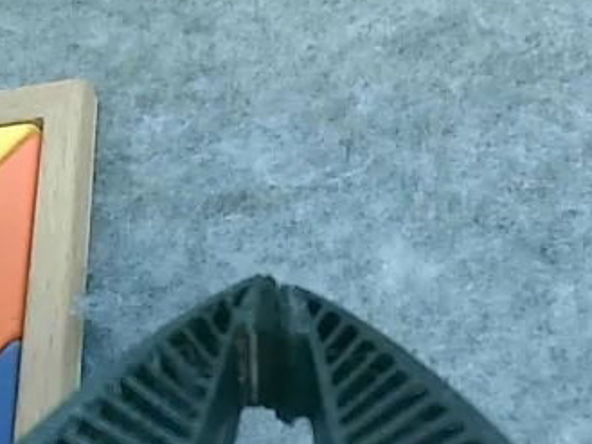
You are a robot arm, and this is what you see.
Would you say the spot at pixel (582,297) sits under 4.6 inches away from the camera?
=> No
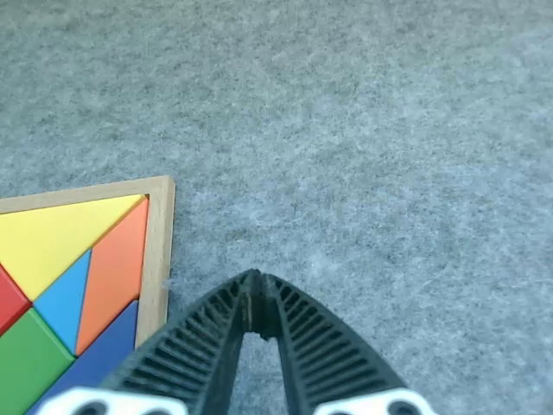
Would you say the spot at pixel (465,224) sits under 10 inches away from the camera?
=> Yes
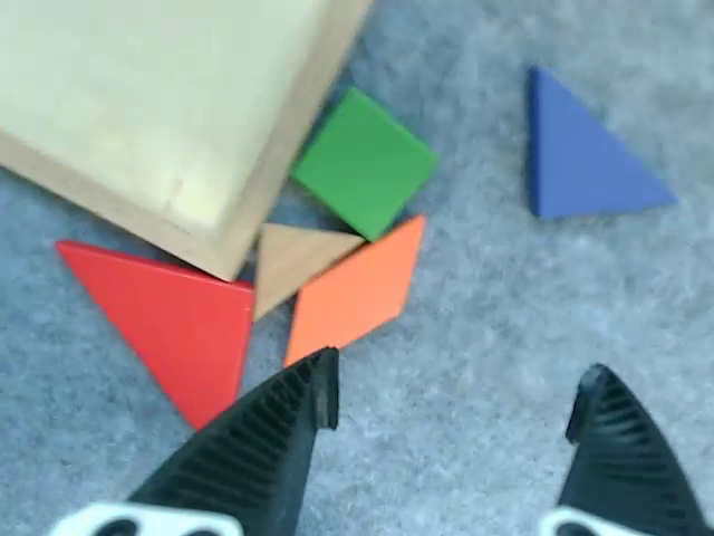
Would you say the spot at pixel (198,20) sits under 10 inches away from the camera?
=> Yes
